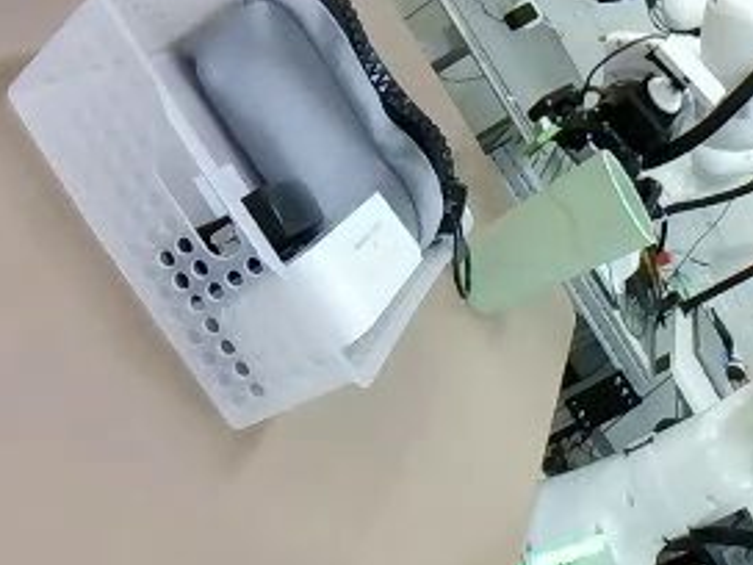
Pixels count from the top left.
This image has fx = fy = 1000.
Which one is more in the foreground, the white box at pixel 355,261 or the cup at pixel 563,231? Return JSON.
Answer: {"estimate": "white box"}
If I'm looking through this camera, how far away is the grey case at pixel 289,106? Give it in cm. Return JSON.
Answer: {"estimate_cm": 56.7}
What gripper opening do I need for the cup at pixel 563,231? Give it in cm. Return JSON.
Answer: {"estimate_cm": 7.9}
Measure longest side of the cup at pixel 563,231. Give it in cm. Return JSON.
Answer: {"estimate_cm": 16.8}
What distance separates the white box at pixel 355,261 from the basket at pixel 178,261? Give it in cm. Return JSON.
Answer: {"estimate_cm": 9.4}
So how far away from us is the basket at pixel 178,261 in this picture? Give it in cm. Return JSON.
Answer: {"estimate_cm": 42.0}
